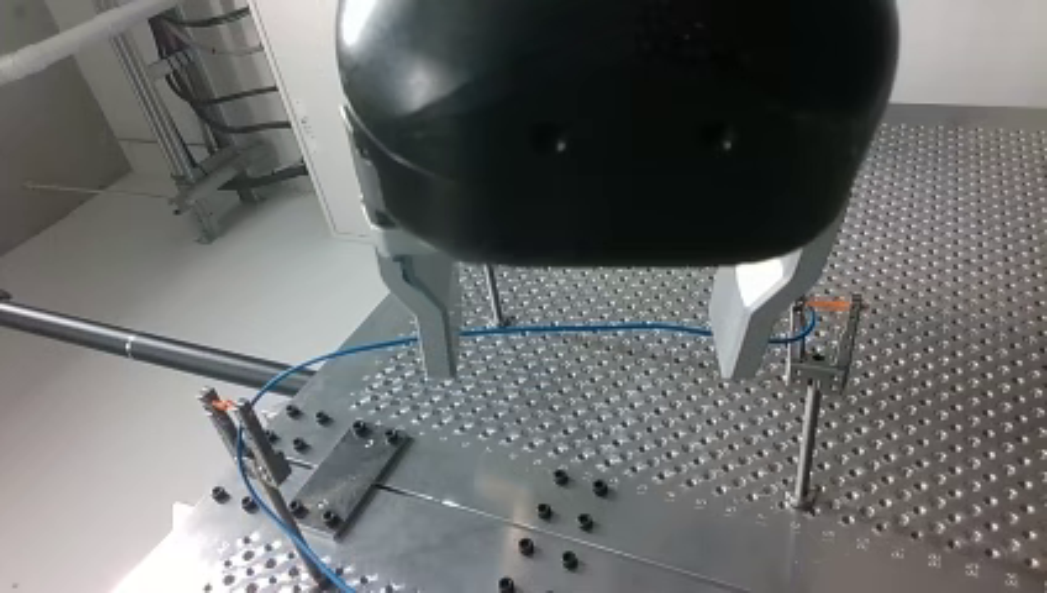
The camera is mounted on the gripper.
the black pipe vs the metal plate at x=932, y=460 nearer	The metal plate
